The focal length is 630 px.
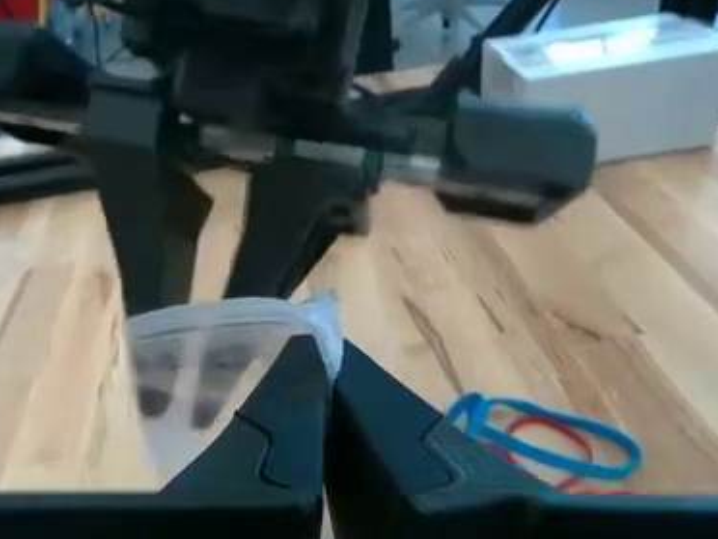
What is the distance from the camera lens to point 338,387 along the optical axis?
0.09 meters

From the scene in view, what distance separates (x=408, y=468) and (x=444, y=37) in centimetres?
353.7

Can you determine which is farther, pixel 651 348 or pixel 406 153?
pixel 651 348

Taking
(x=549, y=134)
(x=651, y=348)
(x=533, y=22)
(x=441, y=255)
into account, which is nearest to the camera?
(x=549, y=134)

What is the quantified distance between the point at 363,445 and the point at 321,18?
112mm

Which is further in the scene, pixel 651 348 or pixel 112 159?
pixel 651 348

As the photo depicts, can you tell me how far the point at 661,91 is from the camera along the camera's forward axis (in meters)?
0.49

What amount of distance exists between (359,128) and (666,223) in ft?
1.16

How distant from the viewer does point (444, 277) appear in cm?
42.0

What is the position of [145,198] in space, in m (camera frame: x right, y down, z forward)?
(-0.056, -0.019, 0.158)

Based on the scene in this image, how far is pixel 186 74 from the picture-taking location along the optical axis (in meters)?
0.15

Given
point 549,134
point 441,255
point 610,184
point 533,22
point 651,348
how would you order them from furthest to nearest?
point 533,22 > point 610,184 > point 441,255 > point 651,348 > point 549,134

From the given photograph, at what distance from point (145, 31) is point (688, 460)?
28.6cm

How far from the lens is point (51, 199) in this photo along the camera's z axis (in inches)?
21.95

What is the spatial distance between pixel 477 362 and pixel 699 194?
236 millimetres

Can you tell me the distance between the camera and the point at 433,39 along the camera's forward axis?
132.29 inches

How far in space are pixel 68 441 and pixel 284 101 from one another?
0.26 metres

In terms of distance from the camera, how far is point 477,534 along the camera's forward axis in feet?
0.16

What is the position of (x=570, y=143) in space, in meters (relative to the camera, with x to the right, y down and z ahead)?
(0.047, -0.029, 0.150)

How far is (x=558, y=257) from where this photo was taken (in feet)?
1.41

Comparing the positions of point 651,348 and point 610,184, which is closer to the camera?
point 651,348

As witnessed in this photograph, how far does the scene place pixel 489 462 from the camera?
0.07 metres

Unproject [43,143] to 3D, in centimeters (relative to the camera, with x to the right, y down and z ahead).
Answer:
(-10.7, -4.3, 19.8)
